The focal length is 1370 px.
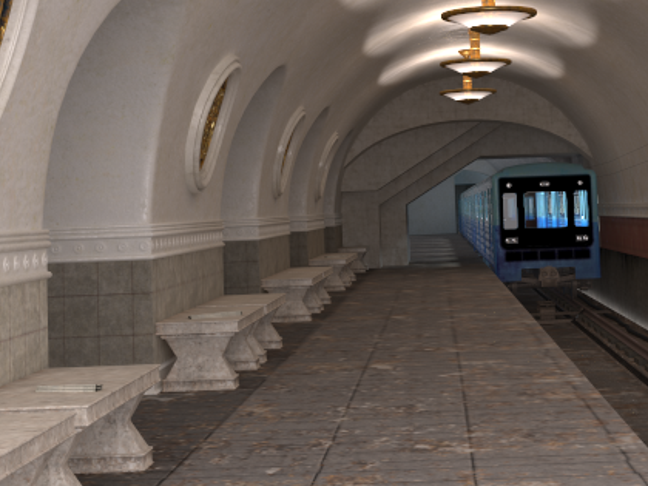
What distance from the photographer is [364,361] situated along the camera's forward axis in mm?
11680

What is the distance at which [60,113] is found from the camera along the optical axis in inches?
397

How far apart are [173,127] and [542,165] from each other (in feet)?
60.1

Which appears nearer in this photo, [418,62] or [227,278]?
[227,278]

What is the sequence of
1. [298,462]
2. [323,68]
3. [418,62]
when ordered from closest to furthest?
[298,462]
[323,68]
[418,62]

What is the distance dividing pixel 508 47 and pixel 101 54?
45.8ft

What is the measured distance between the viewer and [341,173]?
2873 cm

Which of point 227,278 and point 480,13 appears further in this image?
point 227,278

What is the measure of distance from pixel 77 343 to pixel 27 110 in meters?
3.58

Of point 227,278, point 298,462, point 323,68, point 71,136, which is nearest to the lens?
point 298,462

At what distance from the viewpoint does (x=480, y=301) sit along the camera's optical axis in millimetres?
18303

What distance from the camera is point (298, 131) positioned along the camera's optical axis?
18156mm

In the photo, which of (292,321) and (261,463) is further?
(292,321)

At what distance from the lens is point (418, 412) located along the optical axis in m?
8.65

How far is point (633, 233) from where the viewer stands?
2414 centimetres

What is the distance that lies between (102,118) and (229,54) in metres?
1.84

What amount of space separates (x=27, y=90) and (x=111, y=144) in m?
3.28

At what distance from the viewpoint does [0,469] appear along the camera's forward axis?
478cm

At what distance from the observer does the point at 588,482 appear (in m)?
6.27

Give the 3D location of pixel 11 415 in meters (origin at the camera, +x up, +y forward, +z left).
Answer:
(-0.68, 5.68, 1.24)

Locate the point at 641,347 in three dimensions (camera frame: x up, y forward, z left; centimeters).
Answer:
(-152, 1962, -456)

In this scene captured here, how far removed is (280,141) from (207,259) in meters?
4.82

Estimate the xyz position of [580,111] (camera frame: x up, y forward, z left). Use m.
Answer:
(2.50, 25.82, -4.91)
